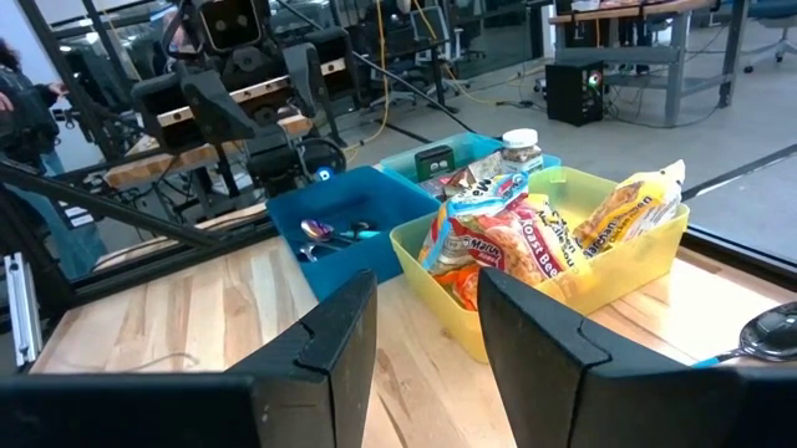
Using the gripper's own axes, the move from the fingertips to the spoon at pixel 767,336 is 27.0 centimetres to the right, 13.3 centimetres down and 15.8 centimetres forward.
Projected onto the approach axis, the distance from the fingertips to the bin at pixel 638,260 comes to 23.9 centimetres.
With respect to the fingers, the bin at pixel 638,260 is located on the right.
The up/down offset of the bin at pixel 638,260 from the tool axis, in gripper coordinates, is 10.9 centimetres down.
